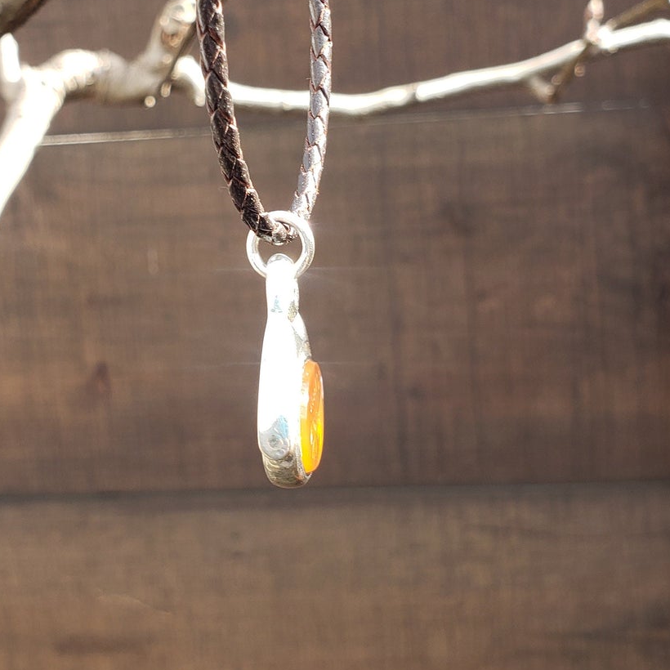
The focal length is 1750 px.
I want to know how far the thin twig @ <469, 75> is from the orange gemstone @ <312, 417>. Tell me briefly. Looks like 21.1 cm.
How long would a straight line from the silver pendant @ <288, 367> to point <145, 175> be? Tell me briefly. About 30.4 cm, straight-line.
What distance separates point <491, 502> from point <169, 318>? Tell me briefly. About 11.4 cm, straight-line.
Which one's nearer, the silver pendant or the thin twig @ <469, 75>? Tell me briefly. The silver pendant is closest.
